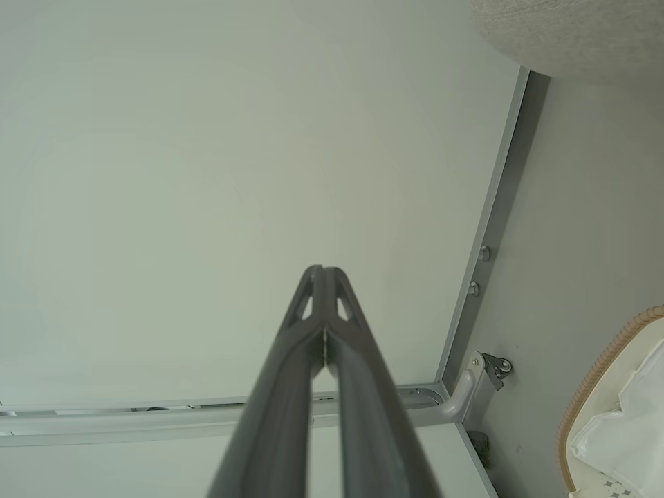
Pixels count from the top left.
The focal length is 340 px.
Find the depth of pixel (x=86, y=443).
about 69.2 centimetres

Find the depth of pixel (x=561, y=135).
about 60.6 centimetres

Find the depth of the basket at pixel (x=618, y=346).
about 35.9 centimetres

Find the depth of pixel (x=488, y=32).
about 30.0 centimetres

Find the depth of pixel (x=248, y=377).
about 85.9 centimetres

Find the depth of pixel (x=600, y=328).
about 54.1 centimetres

